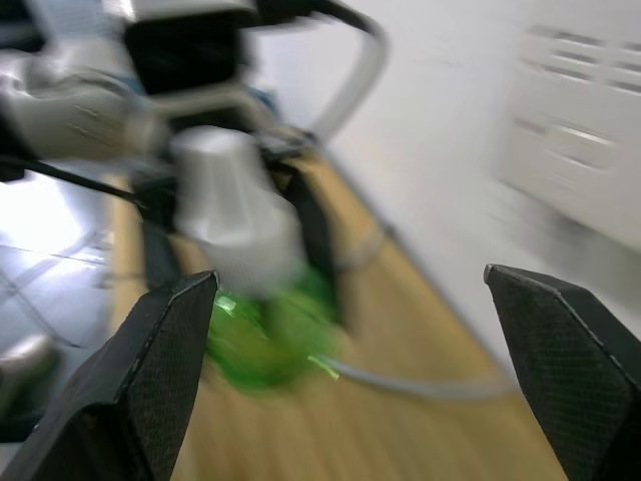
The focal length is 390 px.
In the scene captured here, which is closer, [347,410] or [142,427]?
[142,427]

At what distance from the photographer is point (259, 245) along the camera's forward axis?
0.124m

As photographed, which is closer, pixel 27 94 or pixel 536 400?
pixel 536 400

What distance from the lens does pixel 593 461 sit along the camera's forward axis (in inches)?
2.54

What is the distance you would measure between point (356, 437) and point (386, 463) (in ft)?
0.101

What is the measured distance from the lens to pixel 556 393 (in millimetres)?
74

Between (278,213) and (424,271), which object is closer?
(278,213)

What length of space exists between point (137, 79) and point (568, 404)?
17.1 cm

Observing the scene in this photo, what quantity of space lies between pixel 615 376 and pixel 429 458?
29.8cm

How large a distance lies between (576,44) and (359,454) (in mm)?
314

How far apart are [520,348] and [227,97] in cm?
14.6

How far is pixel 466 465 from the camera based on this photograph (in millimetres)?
306

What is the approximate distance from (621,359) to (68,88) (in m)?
0.253

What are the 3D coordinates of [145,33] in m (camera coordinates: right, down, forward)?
(-0.065, -0.076, 0.144)

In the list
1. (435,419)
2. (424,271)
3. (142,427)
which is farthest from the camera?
(424,271)

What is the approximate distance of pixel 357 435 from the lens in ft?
1.080

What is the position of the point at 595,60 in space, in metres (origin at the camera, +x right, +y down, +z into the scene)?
(0.128, -0.083, 0.180)

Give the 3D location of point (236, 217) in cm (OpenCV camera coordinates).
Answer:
(-2.7, -0.6, 12.4)

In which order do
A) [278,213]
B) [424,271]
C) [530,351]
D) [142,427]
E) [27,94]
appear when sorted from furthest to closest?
[424,271], [27,94], [278,213], [530,351], [142,427]

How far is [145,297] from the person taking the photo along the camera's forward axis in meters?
0.080

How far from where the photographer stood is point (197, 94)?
16.5 cm

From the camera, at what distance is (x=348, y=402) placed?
350mm

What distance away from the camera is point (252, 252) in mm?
123
